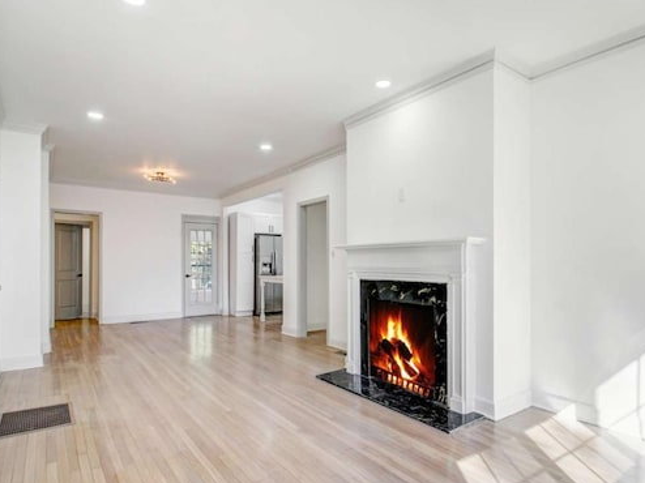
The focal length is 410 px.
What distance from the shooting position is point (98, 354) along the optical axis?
551cm

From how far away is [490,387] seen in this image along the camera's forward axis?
307 centimetres

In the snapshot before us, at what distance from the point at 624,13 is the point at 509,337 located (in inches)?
93.2

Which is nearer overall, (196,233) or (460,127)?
(460,127)

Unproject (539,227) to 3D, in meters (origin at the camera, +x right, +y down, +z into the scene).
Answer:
(1.81, -0.11, 3.30)

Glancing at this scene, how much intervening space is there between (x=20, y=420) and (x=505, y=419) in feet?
12.3

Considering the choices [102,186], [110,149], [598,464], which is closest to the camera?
[598,464]

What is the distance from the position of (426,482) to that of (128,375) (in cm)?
347

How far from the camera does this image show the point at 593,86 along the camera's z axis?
9.82 ft

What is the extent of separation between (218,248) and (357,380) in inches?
250

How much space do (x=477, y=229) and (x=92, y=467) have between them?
3.05 meters

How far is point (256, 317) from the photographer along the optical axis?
354 inches

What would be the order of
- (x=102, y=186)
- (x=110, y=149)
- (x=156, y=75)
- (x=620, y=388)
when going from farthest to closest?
(x=102, y=186), (x=110, y=149), (x=156, y=75), (x=620, y=388)

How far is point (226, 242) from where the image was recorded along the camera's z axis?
953 centimetres

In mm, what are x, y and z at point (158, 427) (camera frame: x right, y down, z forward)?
(-1205, 1372, 3056)

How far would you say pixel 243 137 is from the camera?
523 centimetres

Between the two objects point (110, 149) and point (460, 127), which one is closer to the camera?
point (460, 127)

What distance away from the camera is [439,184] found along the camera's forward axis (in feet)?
11.4

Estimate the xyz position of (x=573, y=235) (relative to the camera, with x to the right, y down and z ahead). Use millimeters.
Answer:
(1956, -46, 3088)

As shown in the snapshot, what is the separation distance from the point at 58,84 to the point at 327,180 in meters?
3.33

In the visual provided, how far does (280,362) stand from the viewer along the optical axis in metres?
4.91

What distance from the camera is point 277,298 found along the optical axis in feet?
30.6

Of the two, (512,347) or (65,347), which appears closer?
(512,347)
